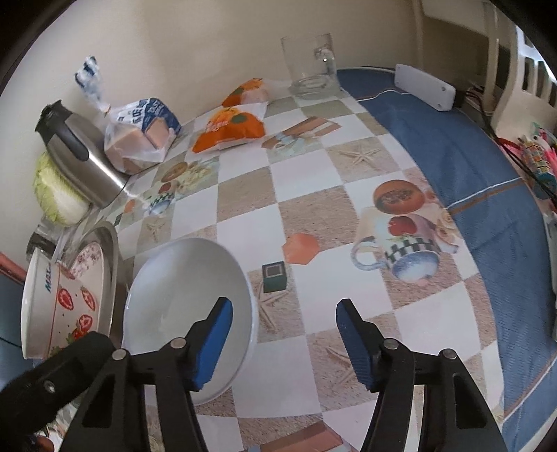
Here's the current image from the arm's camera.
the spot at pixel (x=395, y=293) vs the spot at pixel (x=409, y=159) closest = The spot at pixel (x=395, y=293).
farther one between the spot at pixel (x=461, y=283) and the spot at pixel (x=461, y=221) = The spot at pixel (x=461, y=221).
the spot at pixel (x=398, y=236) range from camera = 158 mm.
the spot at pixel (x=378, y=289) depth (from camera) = 145 mm.
